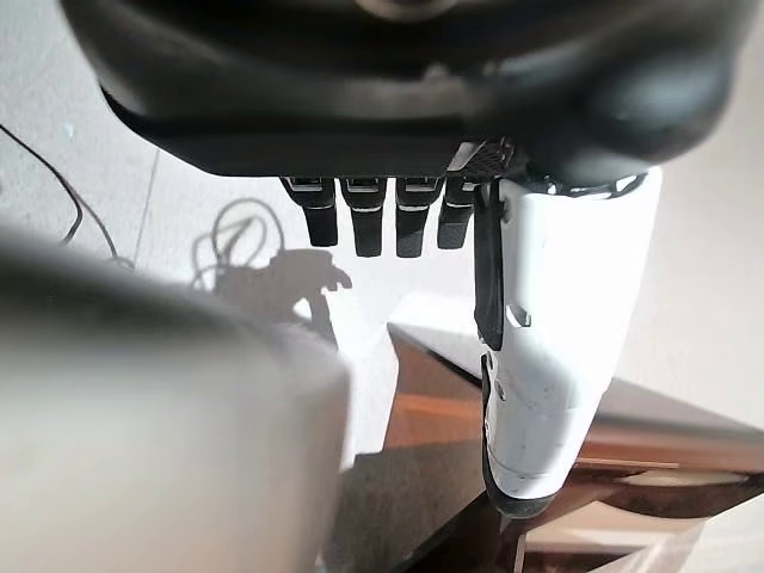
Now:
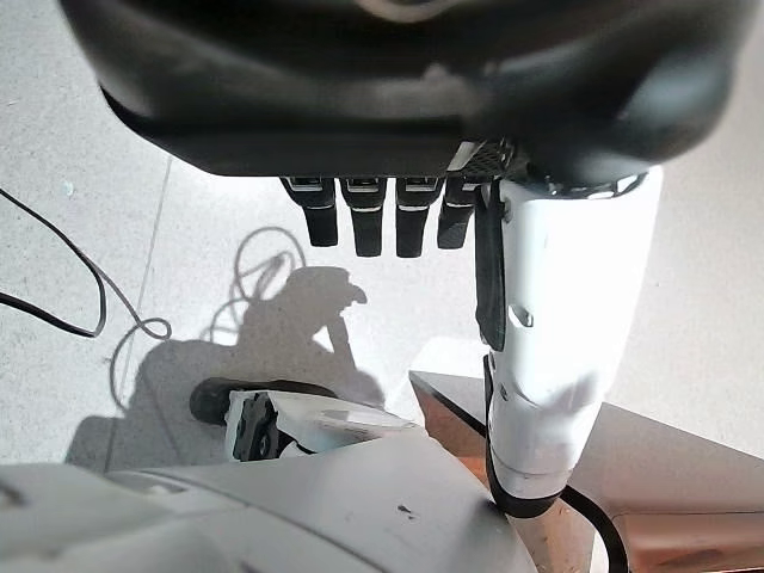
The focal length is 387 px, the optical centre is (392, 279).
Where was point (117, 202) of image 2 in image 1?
[116, 147]
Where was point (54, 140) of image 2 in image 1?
[54, 82]
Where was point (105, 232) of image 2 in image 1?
[104, 175]
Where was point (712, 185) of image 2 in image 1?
[677, 173]
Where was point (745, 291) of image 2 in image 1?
[695, 273]
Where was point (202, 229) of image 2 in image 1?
[197, 180]
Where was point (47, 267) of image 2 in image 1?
[48, 206]
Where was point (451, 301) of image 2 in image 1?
[428, 263]
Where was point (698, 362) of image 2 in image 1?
[646, 333]
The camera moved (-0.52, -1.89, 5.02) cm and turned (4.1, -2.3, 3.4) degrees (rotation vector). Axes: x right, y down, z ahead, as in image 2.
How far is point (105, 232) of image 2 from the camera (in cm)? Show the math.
In image 1: (104, 175)
Lens distortion: small
Without the rotation = (104, 175) rotated by (-4.1, 2.3, -3.4) degrees = (127, 223)
Shift in x = 127 - 105 = 22 px
Pixels from centre = 127 - 392 = -265 px
Depth = (focal length * move right - pixels from centre * move ahead) / shift = (387 * (-0.52) - (-265) * 5.02) / 22 = (-201.24 - (-1330.3)) / 22 = 1129.06 / 22 = 51.3 cm
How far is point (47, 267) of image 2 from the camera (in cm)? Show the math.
In image 1: (48, 206)
Lens distortion: small
Without the rotation = (48, 206) rotated by (-4.1, 2.3, -3.4) degrees = (75, 255)
Shift in x = 75 - 47 = 28 px
Pixels from centre = 75 - 392 = -317 px
Depth = (focal length * move right - pixels from centre * move ahead) / shift = (387 * (-0.52) - (-317) * 5.02) / 28 = (-201.24 - (-1591.34)) / 28 = 1390.1 / 28 = 49.6 cm
